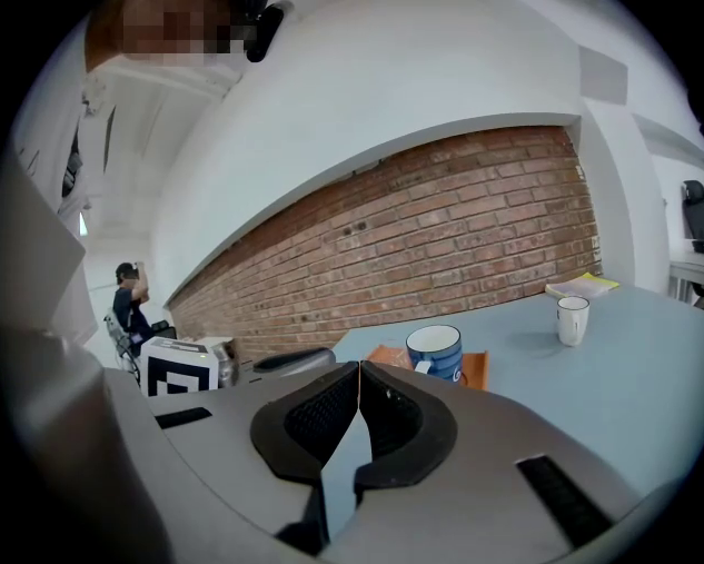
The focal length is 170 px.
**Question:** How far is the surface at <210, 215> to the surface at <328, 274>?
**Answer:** 96.6 centimeters

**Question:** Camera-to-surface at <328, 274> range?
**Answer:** 78.8 centimeters

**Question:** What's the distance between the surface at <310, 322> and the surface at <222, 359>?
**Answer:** 76.9 centimeters

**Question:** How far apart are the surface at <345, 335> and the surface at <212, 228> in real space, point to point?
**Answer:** 110.3 centimeters

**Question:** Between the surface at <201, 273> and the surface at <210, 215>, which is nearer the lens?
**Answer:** the surface at <210, 215>

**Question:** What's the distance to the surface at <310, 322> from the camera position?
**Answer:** 88.7 centimeters

